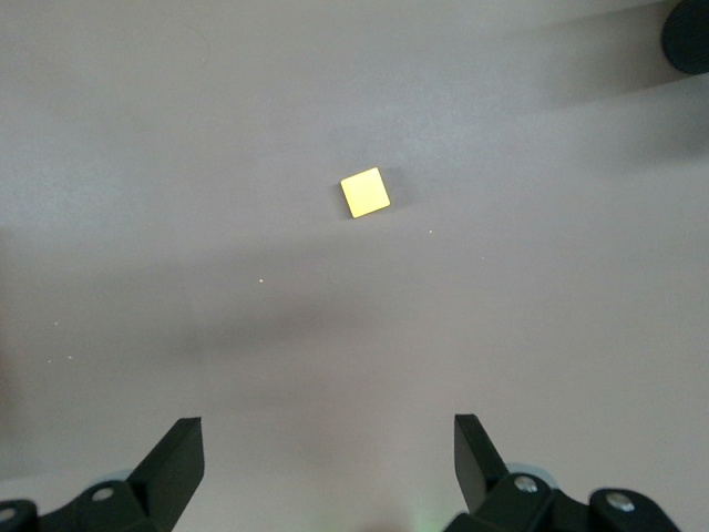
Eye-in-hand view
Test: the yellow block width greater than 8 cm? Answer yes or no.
No.

